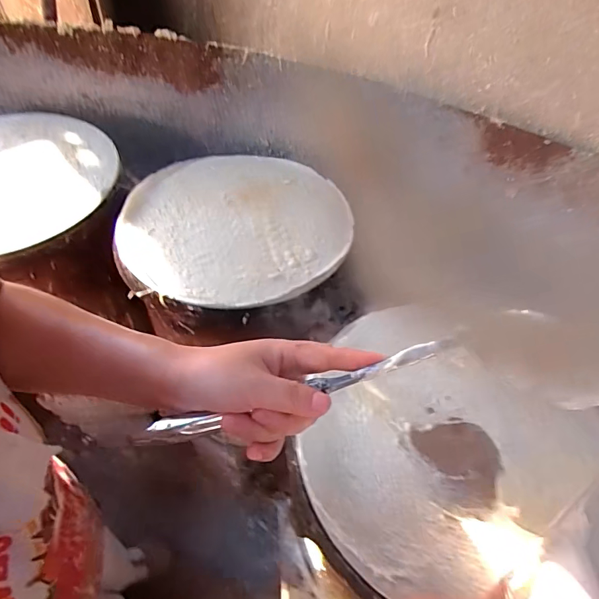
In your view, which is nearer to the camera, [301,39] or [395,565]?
[395,565]

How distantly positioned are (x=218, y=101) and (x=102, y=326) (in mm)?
671

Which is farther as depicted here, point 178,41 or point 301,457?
point 178,41

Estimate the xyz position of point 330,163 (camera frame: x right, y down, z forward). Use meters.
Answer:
(0.066, -0.285, 0.892)

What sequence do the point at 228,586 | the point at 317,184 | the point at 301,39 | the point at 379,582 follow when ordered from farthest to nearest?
the point at 228,586 → the point at 301,39 → the point at 317,184 → the point at 379,582

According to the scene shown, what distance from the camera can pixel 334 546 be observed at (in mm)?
432

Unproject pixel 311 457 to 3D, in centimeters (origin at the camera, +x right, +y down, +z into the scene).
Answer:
(1.3, 17.7, 47.8)

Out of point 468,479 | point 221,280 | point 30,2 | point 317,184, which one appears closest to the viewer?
point 468,479

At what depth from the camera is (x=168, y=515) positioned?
1248mm

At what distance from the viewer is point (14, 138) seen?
30.50 inches

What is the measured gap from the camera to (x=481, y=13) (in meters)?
0.668

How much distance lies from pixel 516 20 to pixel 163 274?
65.2 centimetres

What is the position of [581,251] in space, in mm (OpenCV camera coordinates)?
(486, -83, 734)

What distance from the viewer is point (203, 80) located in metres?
0.846

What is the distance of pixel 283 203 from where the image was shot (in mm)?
718

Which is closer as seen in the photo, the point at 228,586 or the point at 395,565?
the point at 395,565

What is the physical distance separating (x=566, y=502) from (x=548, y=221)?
469mm

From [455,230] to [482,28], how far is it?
13.54 inches

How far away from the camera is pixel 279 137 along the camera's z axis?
87.7 cm

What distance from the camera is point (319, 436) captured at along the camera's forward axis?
491 millimetres

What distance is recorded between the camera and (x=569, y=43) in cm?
61.7

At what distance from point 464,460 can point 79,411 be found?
0.976 m

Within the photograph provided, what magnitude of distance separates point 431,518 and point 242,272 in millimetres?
384
